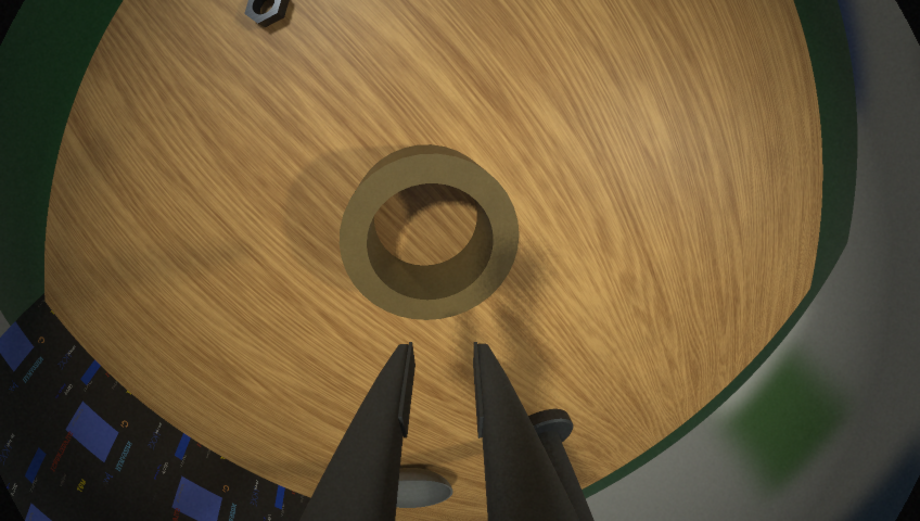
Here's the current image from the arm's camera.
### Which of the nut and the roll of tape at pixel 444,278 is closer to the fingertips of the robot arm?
the roll of tape

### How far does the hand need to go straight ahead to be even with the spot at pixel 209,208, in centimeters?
10.4 centimetres

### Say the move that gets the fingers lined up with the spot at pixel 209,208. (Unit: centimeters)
left: 18.9 centimetres, up: 3.3 centimetres

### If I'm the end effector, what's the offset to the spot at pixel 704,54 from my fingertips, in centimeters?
right: 24.1 centimetres, up: 17.1 centimetres, forward: 16.6 centimetres

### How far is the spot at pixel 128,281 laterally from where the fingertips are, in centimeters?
left: 33.7 centimetres

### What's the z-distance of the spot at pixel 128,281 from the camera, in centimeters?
19.8 centimetres

